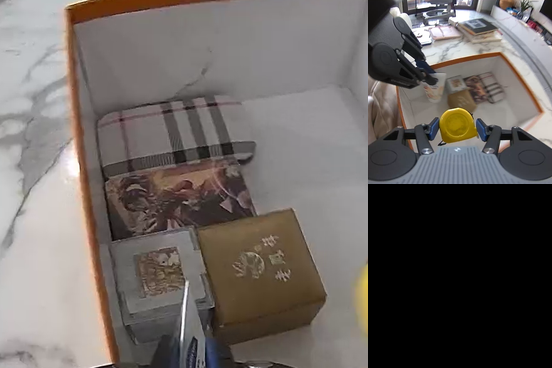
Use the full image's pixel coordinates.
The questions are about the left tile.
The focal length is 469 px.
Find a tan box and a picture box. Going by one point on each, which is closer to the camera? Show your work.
Tan box: at (262, 273), depth ≈ 23.6 cm
Picture box: at (181, 198), depth ≈ 28.1 cm
Compare the depths: 23.6 < 28.1
Answer: tan box
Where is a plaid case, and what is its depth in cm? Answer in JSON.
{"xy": [171, 129], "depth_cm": 30.9}
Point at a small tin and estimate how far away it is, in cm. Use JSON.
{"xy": [159, 283], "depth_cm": 23.1}
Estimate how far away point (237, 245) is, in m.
0.243
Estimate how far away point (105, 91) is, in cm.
30.7
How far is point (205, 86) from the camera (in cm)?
32.4
